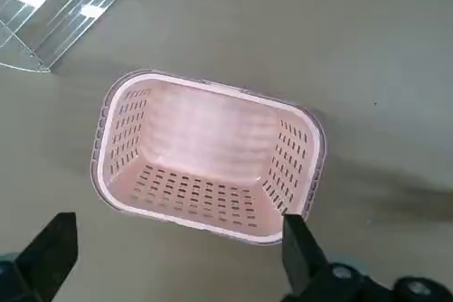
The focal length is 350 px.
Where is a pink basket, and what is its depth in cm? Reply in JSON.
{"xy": [215, 158], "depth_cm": 63.7}
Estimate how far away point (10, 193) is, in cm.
66.3
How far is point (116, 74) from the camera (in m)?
0.632
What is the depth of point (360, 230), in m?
0.652
